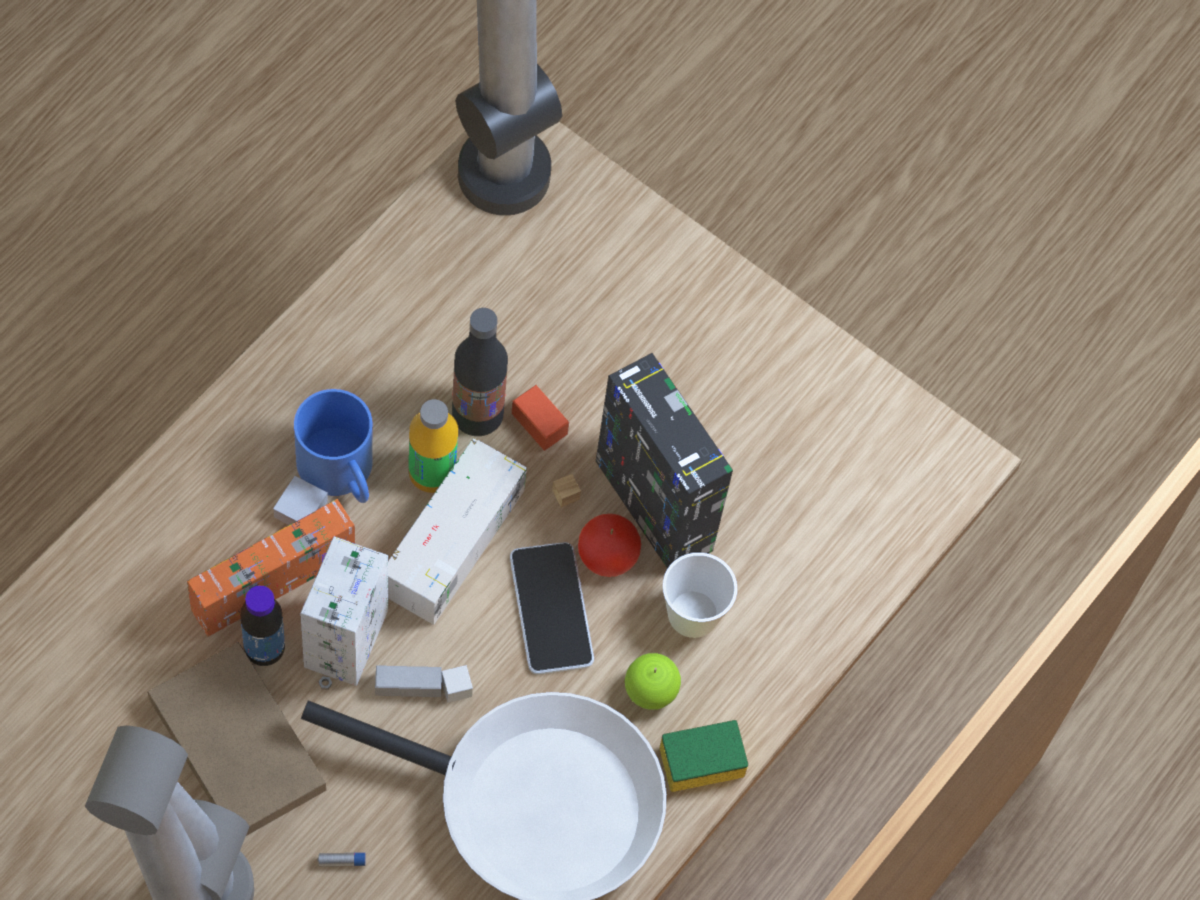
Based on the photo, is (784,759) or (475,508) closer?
(475,508)

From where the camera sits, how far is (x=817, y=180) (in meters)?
4.482

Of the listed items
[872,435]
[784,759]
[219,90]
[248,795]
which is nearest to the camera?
[248,795]

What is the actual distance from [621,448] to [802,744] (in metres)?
0.879

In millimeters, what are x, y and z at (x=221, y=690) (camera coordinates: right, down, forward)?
(-413, 262, 3296)

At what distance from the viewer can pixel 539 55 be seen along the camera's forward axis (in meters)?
4.544

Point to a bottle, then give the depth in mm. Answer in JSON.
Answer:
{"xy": [262, 627], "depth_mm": 3246}

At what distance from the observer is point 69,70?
4.480 meters

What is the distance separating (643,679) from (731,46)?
154.1 cm

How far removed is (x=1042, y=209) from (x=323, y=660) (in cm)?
163.2

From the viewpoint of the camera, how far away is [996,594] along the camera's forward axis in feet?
13.823

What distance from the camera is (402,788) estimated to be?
3.290 m

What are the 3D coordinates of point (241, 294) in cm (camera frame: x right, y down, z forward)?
(-51.4, -22.3, 433.8)

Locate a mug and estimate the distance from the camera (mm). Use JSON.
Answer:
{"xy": [334, 443], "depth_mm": 3457}

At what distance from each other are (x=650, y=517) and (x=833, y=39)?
4.675ft

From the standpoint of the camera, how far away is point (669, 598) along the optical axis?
337.2 cm

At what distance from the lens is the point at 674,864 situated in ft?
10.738

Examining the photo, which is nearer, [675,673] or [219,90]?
[675,673]

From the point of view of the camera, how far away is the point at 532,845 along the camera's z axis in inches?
128.65
